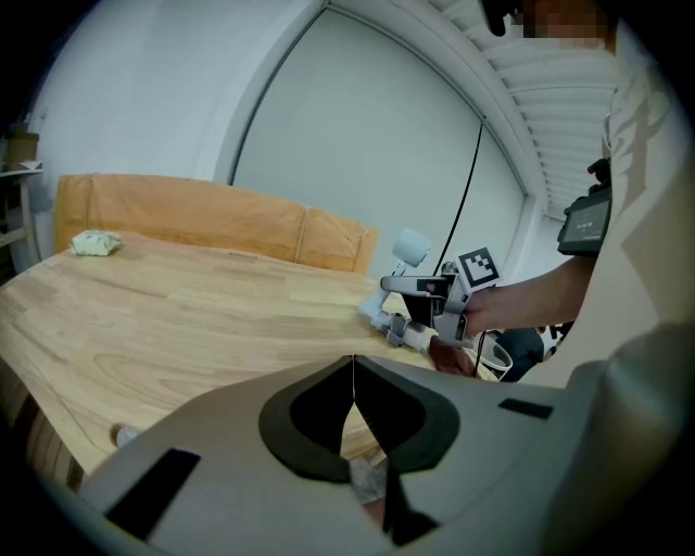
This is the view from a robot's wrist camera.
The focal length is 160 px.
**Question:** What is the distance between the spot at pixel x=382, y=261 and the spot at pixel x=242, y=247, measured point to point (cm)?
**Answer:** 93.7 cm

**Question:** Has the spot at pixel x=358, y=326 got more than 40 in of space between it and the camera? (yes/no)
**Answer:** No.

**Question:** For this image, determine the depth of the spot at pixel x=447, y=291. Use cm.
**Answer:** The spot at pixel x=447, y=291 sits about 23.3 cm away.

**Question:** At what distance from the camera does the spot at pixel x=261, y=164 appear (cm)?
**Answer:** It's about 73.9 cm away.

